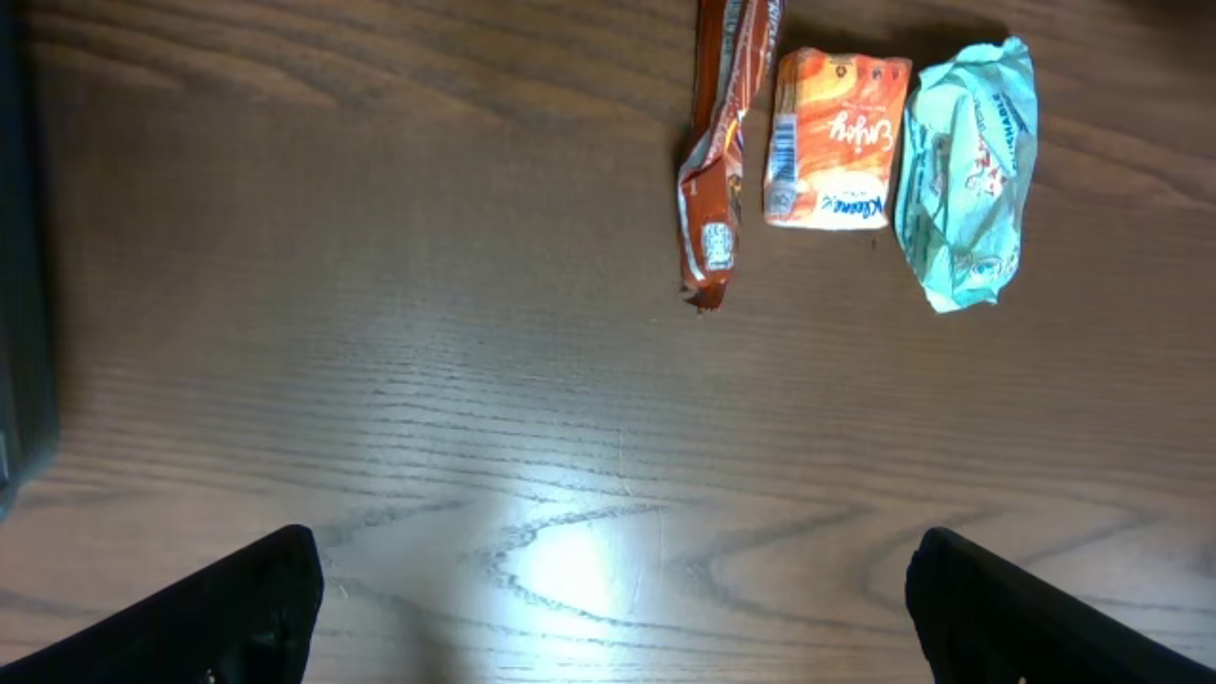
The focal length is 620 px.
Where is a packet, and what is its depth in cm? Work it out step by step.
Location: (842, 92)
Edges: (825, 229), (846, 55)
Size in pixels = √((846 - 825)² + (229 - 55)²) = 175 px
Actual size ≈ 7.2 cm
Distance = focal length · actual size / size in pixels = 620 · 7.2 / 175 = 25.5 cm
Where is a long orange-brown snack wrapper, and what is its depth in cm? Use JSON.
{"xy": [745, 46], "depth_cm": 24.3}
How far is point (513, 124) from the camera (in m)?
0.272
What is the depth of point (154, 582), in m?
0.297
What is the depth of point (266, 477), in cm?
29.3
